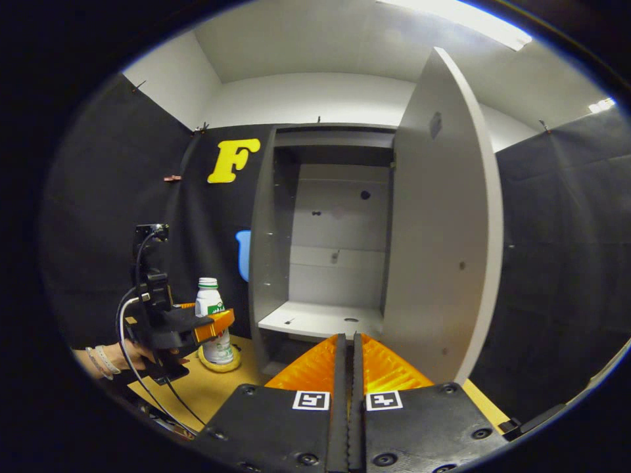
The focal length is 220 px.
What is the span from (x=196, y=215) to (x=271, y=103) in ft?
3.27

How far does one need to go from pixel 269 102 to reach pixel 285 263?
1.32m

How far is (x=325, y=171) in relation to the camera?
80.7cm

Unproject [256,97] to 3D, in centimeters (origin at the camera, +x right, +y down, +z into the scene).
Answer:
(-50.3, -118.4, 123.0)

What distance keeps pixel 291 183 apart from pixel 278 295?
17.25 inches

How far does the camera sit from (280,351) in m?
0.64

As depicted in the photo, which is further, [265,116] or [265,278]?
[265,116]

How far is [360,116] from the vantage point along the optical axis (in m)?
1.14

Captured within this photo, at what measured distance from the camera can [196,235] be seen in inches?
39.21

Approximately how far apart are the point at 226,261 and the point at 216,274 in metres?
0.10

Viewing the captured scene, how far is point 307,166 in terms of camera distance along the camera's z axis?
2.707 feet

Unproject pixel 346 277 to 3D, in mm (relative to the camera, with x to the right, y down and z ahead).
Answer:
(106, 166, 729)

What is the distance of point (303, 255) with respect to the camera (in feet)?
2.53

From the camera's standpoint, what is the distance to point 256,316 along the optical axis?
1.612ft

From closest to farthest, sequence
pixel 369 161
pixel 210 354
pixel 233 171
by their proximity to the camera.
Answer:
pixel 210 354, pixel 369 161, pixel 233 171

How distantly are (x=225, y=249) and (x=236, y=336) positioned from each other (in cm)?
49.8

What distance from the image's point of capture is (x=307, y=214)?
0.79m

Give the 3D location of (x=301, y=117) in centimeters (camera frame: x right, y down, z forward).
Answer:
(-12.3, -86.0, 115.0)

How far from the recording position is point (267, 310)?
1.831 feet

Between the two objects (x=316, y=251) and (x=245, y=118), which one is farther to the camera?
(x=245, y=118)

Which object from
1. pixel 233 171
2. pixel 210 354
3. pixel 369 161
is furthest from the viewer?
pixel 233 171

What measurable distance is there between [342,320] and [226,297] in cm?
66.0

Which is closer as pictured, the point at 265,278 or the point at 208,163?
the point at 265,278
